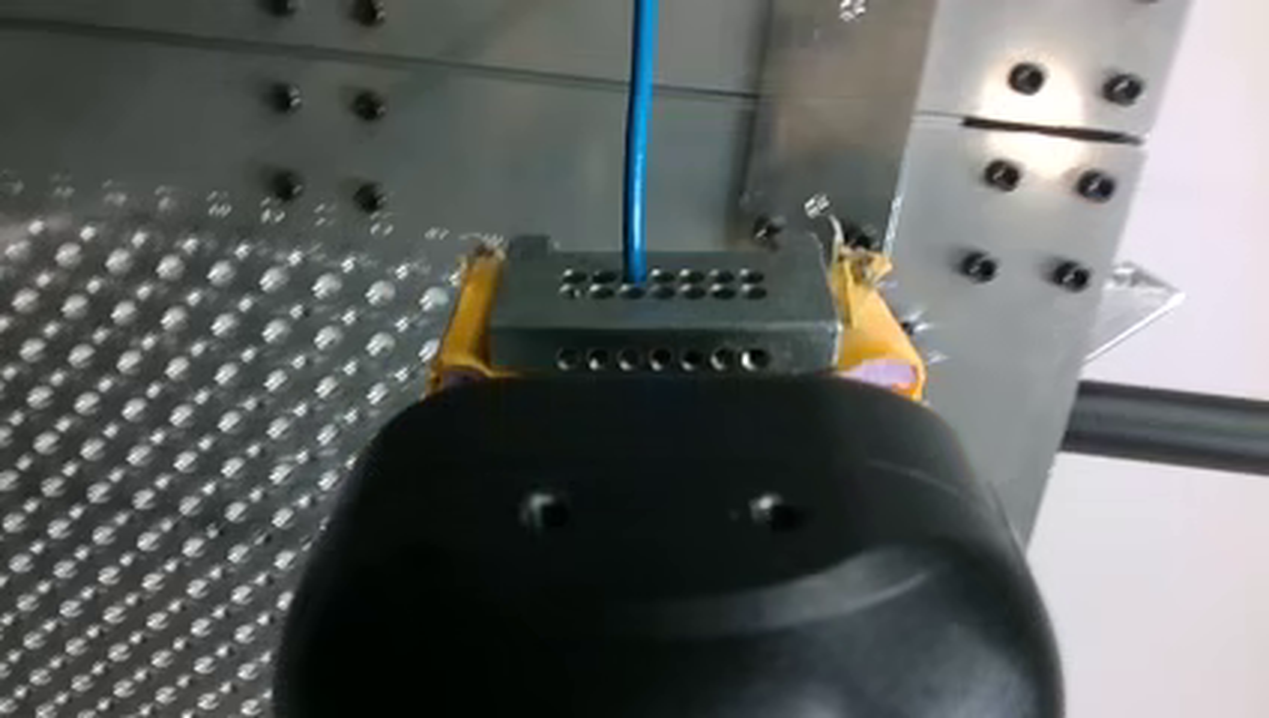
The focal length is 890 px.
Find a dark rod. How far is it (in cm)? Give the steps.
Position in the image: (1144, 426)
Edge pixels: (1165, 461), (1173, 392)
Apparent size = sqrt((1173 - 1165)^2 + (461 - 392)^2) = 69 px
Physical size ≈ 2.7 cm
Depth = focal length * physical size / apparent size = 890 * 2.7 / 69 = 34.8 cm
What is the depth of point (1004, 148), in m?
0.292
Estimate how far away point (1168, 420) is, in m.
0.350
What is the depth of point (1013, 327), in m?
0.313
